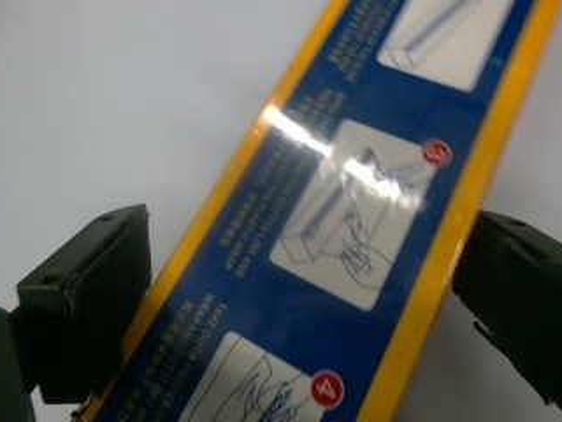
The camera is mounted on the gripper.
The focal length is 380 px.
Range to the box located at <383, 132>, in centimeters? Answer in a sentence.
Looking through the camera, the box located at <383, 132> is about 10.2 cm away.
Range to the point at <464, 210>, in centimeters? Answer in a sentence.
Looking through the camera, the point at <464, 210> is about 8.2 cm away.
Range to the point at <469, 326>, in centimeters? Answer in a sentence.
Looking through the camera, the point at <469, 326> is about 12.3 cm away.
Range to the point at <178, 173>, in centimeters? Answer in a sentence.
Looking through the camera, the point at <178, 173> is about 15.0 cm away.
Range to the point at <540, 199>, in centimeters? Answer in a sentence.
Looking through the camera, the point at <540, 199> is about 13.4 cm away.
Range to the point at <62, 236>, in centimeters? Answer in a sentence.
Looking through the camera, the point at <62, 236> is about 14.5 cm away.
